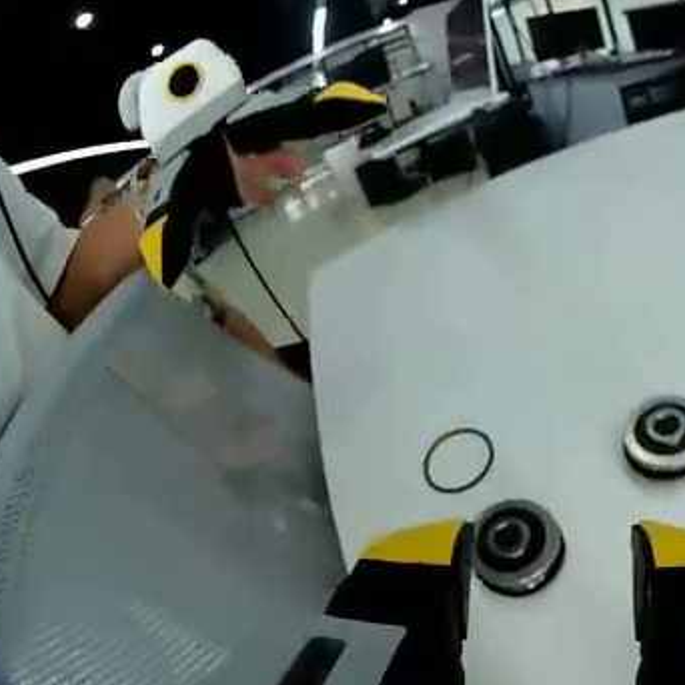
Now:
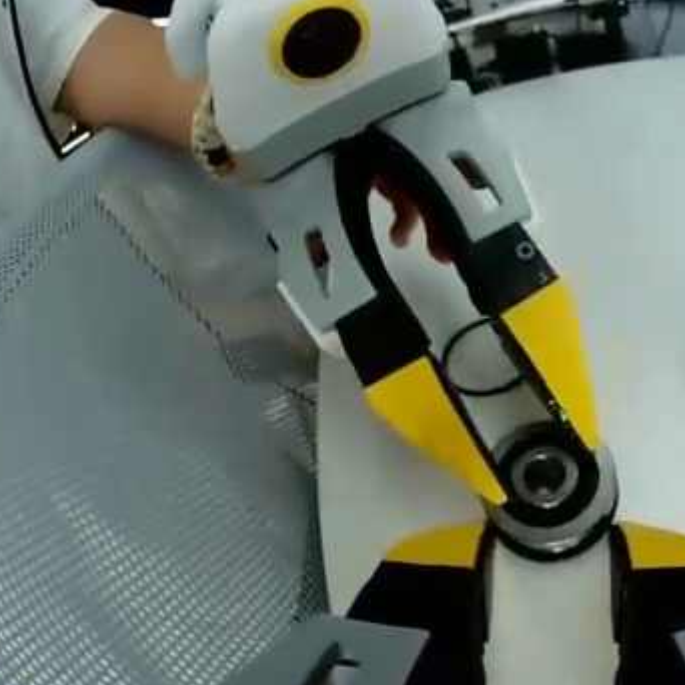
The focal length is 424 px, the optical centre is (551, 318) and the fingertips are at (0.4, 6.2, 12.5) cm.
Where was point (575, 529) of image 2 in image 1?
[534, 571]
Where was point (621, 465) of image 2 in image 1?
[562, 521]
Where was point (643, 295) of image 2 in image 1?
[565, 389]
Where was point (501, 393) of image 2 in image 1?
[472, 487]
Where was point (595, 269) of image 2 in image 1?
[527, 371]
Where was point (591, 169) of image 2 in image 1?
[514, 284]
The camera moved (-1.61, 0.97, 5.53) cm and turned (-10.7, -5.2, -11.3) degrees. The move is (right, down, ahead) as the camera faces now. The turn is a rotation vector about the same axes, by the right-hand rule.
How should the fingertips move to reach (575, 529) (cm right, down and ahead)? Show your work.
Match in image 1: (534, 571)
Lens distortion: too large to triangulate
Depth ≈ 10.6 cm
Right of the camera ≈ 0.6 cm
Down from the camera ≈ 5.8 cm
From the fingertips = (right, down, depth) - fingertips = (0.6, 5.8, 10.6) - (0.4, 6.2, 12.5) = (0.2, -0.4, -1.9) cm
Between the fingers? yes
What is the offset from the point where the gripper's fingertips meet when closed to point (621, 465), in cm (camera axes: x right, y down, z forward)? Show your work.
Match in image 1: (562, 521)
Lens distortion: too large to triangulate
Depth ≈ 13.6 cm
Right of the camera ≈ 2.4 cm
Down from the camera ≈ 5.0 cm
From the fingertips = (right, down, depth) - fingertips = (2.4, 5.0, 13.6) - (0.4, 6.2, 12.5) = (2.0, -1.2, 1.1) cm
Between the fingers? maybe
